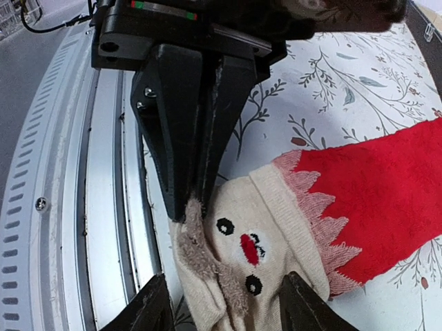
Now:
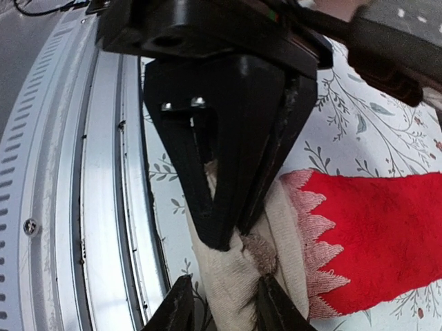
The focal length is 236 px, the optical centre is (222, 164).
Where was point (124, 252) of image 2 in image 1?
[120, 222]
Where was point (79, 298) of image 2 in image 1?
[80, 265]
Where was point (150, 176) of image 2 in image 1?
[144, 154]
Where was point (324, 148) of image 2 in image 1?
[308, 119]
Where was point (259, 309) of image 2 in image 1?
moved
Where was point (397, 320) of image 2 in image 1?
[396, 289]
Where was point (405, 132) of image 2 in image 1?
[398, 102]
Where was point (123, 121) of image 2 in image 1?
[124, 113]
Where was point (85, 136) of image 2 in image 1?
[90, 128]
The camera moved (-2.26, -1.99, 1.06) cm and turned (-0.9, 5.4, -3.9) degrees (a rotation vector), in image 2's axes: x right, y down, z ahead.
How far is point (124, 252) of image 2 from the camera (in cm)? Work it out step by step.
Match in image 1: (120, 222)
Lens distortion: too large to triangulate
Depth ≈ 11.0 cm
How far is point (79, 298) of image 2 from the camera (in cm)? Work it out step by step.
Match in image 1: (80, 265)
Lens distortion: too large to triangulate
Depth ≈ 9.2 cm
